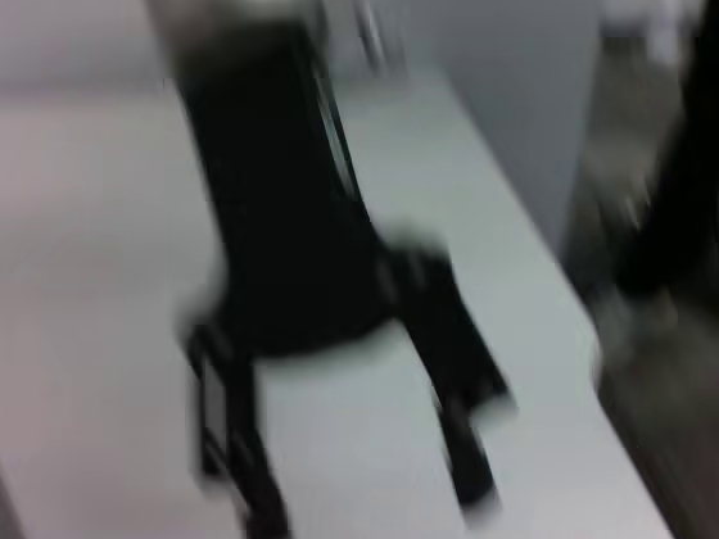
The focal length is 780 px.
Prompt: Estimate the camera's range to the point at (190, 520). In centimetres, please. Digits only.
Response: 37.6

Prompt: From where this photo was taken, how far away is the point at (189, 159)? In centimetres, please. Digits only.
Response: 59.3

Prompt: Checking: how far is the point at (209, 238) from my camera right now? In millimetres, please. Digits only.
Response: 528

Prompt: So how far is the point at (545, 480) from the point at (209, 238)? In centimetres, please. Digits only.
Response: 26.8

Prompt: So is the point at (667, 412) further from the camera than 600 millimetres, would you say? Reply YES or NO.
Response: YES

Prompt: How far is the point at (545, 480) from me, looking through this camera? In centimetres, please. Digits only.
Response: 39.1

